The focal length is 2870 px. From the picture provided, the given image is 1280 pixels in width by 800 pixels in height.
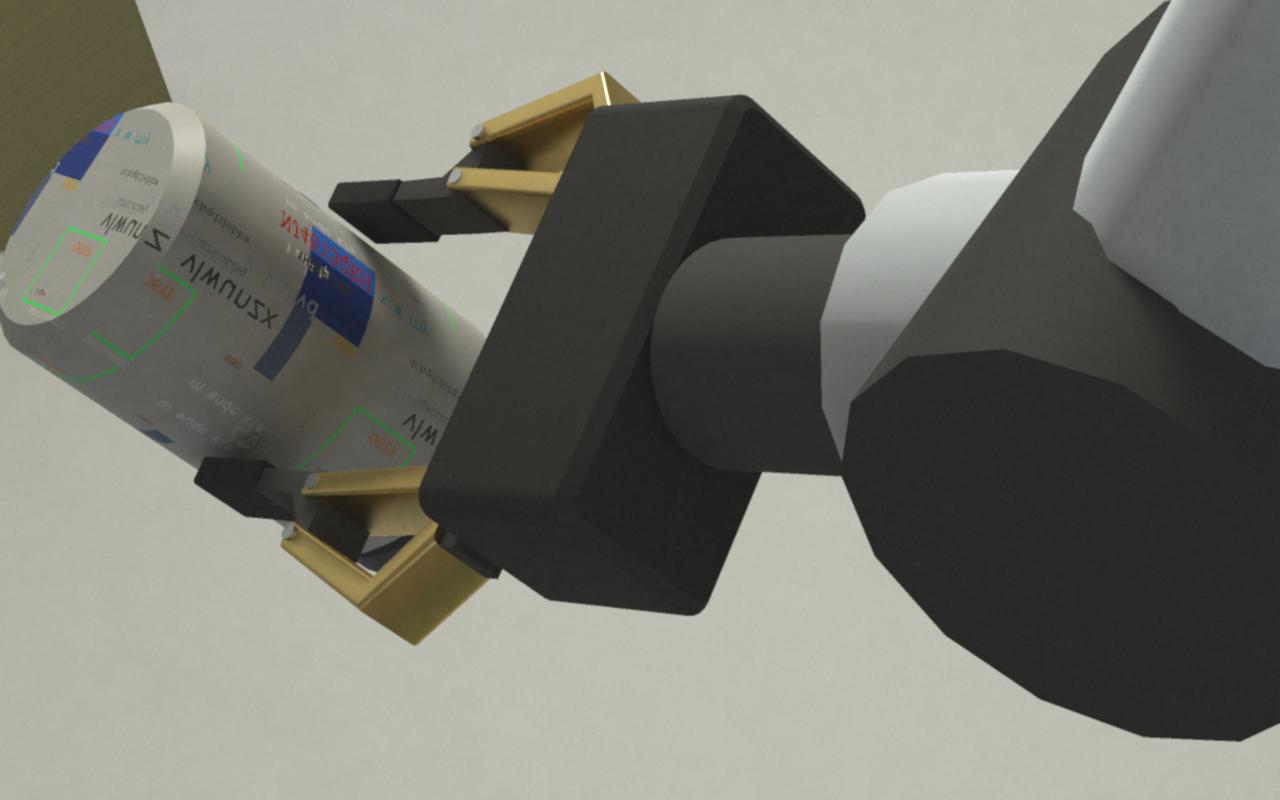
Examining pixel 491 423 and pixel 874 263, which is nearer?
pixel 874 263

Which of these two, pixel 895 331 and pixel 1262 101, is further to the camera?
pixel 895 331

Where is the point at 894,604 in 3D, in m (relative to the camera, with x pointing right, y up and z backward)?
(0.211, -0.170, -2.380)

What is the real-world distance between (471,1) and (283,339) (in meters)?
2.317

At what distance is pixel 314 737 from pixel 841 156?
2.642 feet

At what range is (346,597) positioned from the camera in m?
0.728

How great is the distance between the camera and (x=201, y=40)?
310.3cm

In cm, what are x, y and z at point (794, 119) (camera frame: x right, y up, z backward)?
(15.3, 27.8, -284.1)

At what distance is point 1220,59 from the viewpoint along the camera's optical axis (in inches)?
19.71

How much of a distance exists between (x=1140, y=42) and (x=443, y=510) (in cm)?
20.6

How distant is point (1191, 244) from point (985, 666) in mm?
1820

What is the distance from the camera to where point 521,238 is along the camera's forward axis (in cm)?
278.4

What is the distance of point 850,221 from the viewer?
724 millimetres

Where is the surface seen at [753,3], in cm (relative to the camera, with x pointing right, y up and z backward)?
(11.8, 41.2, -298.4)

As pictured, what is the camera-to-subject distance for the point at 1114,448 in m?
0.533

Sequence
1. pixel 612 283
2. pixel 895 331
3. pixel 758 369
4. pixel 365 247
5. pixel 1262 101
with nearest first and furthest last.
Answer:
1. pixel 1262 101
2. pixel 895 331
3. pixel 758 369
4. pixel 612 283
5. pixel 365 247

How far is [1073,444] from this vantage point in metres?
0.539

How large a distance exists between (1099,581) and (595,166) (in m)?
0.210

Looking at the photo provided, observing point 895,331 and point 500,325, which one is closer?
point 895,331

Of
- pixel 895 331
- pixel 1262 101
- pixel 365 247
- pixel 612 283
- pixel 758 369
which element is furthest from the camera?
pixel 365 247

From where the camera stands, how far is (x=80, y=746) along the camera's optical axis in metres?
2.422

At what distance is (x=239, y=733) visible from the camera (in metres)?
2.402
